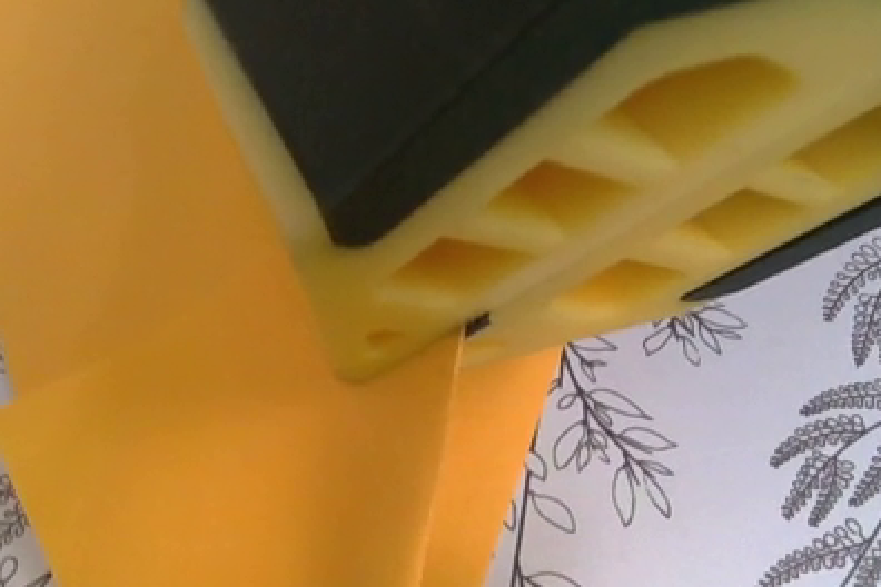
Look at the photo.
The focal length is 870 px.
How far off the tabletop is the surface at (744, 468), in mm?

0 millimeters.

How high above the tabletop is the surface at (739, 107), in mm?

73 millimeters.

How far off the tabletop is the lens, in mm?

117 millimeters.

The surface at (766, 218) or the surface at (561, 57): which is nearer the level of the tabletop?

The surface at (766, 218).

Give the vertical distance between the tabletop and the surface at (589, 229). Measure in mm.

61 millimeters.

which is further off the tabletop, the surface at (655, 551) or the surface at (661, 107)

The surface at (661, 107).

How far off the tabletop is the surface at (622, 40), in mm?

83 millimeters.

